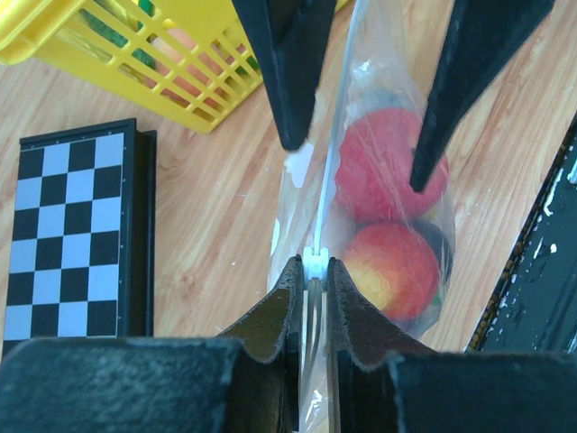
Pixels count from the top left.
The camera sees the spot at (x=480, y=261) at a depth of 13.3 in.
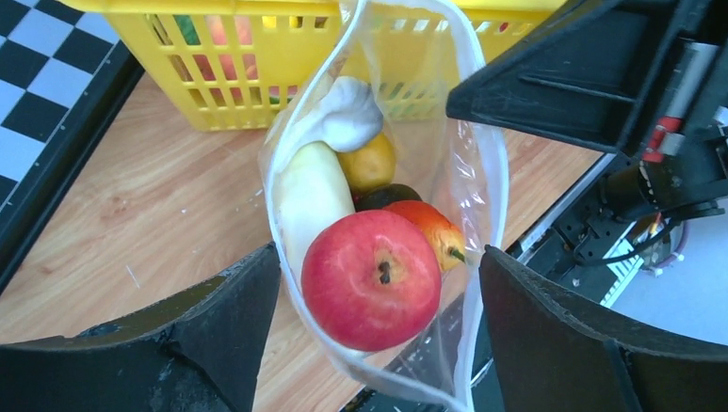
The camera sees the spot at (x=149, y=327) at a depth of 3.0 in.
